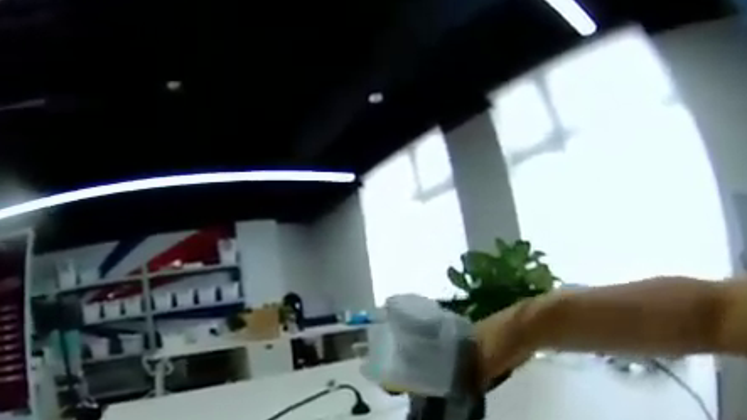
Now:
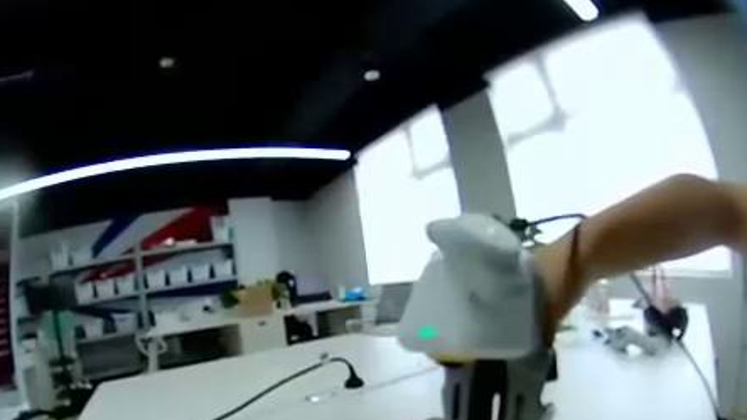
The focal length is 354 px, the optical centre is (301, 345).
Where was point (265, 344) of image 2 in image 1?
[272, 369]
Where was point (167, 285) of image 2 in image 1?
[174, 307]
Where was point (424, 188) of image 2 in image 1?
[427, 210]
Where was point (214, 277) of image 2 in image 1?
[221, 299]
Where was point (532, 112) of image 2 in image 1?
[533, 131]
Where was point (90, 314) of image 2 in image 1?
[96, 334]
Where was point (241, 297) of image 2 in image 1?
[248, 320]
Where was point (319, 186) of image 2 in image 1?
[325, 209]
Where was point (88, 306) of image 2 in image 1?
[95, 326]
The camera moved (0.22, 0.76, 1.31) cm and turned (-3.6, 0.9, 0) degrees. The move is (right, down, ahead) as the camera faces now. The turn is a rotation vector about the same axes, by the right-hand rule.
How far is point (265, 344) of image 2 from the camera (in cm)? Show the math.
Same point in image 1: (272, 369)
Lens distortion: small
With the camera's turn undone = (272, 369) rotated by (3.6, -0.9, 0) degrees = (266, 347)
Parallax in y = 347 - 344 = 3 px, too small to triangulate
Depth by eye: about 299.8 cm
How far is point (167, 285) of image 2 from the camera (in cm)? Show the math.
Same point in image 1: (174, 307)
Lens distortion: too large to triangulate
Depth by eye: about 463.5 cm
